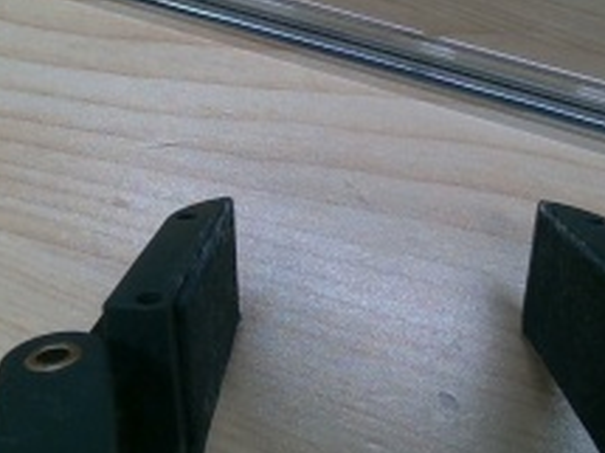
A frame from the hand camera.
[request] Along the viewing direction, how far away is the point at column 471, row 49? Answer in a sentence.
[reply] The depth is 13.7 centimetres.
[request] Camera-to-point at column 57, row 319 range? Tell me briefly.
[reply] 10.9 centimetres from the camera.
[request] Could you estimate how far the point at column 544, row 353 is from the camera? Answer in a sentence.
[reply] That's 9.6 centimetres.
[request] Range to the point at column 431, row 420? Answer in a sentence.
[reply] I'd estimate 9.7 centimetres.
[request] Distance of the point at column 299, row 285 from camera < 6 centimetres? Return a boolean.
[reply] False
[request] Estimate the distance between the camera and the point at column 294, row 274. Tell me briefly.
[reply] 11.1 centimetres from the camera.
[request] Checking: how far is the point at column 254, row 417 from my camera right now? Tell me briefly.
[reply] 9.9 centimetres or so.
